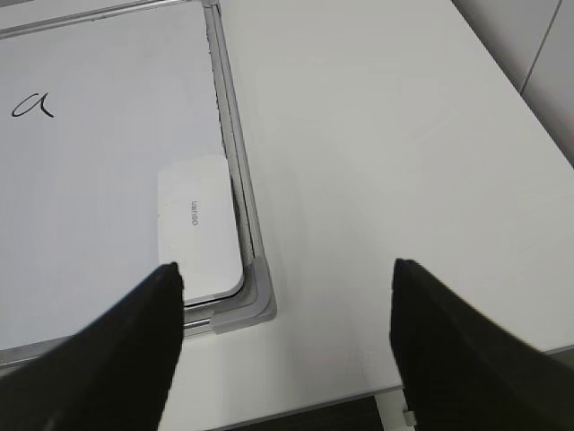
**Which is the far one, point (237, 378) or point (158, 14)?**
point (158, 14)

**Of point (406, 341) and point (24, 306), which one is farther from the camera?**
point (24, 306)

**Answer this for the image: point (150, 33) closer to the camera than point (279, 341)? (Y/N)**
N

